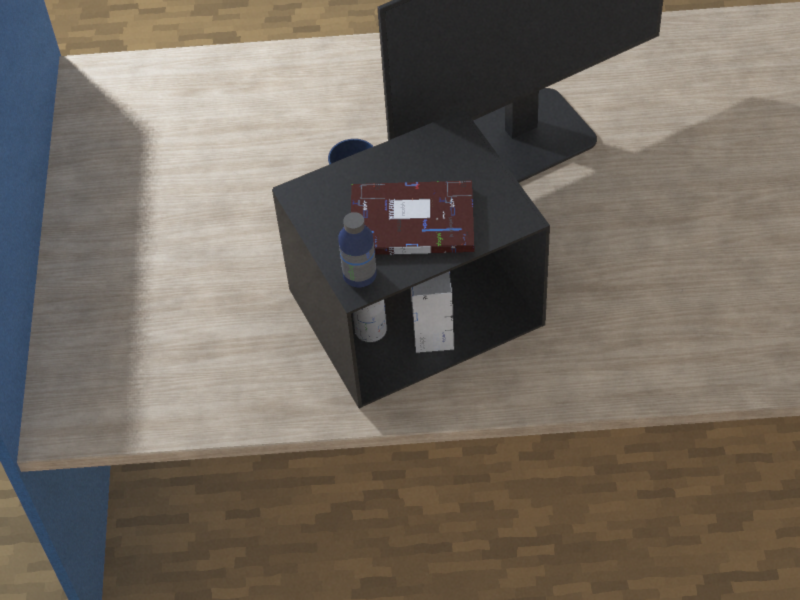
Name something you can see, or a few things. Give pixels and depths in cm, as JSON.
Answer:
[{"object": "monitor", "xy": [504, 67], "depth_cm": 269.8}]

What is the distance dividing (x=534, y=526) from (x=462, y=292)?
2.249 ft

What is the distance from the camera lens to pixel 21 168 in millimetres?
2697

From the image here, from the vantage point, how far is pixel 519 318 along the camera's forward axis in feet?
8.66

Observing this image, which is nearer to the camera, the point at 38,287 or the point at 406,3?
the point at 406,3

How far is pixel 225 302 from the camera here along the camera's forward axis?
8.844 feet

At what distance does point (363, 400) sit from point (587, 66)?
0.75 meters

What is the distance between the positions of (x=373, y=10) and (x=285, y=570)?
1.60m

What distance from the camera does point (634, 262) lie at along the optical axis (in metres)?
2.71

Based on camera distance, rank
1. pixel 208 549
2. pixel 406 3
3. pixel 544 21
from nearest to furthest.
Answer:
1. pixel 406 3
2. pixel 544 21
3. pixel 208 549

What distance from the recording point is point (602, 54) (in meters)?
2.81

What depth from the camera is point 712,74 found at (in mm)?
2960

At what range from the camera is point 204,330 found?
2.66 metres

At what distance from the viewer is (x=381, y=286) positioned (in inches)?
93.23

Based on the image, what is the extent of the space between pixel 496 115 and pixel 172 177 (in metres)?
0.61

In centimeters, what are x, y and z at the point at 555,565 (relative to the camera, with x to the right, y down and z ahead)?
(30.7, 52.3, 309.7)

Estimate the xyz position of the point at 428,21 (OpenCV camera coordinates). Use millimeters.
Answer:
(46, -446, 2516)
